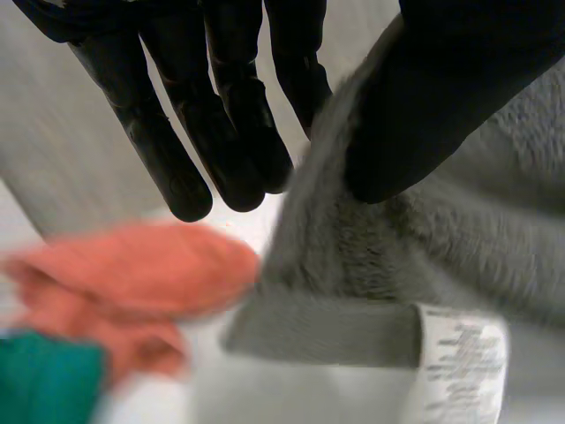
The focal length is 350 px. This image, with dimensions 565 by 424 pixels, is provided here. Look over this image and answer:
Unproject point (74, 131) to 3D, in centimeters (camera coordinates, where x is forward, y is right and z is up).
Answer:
(59.1, -35.9, 14.4)

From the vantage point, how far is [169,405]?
0.246 meters

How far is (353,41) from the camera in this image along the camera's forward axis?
63.6 cm

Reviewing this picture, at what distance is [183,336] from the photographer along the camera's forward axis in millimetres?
297

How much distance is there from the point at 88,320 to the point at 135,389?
9.6cm

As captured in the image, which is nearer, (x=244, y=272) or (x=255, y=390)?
(x=255, y=390)

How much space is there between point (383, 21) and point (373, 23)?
0.062 feet

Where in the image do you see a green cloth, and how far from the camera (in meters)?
(44, 375), 0.257 meters

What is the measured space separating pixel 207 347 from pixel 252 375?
0.171 feet

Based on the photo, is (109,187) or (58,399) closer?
(58,399)

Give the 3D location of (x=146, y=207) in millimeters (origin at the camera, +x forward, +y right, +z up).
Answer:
(641, -254, 14)

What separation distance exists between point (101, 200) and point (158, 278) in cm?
37.2

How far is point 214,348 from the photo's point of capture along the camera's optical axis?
28.2cm

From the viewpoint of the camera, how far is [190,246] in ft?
1.322

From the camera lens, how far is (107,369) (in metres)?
0.272

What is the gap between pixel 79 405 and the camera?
0.247 metres

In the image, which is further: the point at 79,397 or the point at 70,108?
the point at 70,108

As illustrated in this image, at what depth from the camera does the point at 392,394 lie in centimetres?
21.9
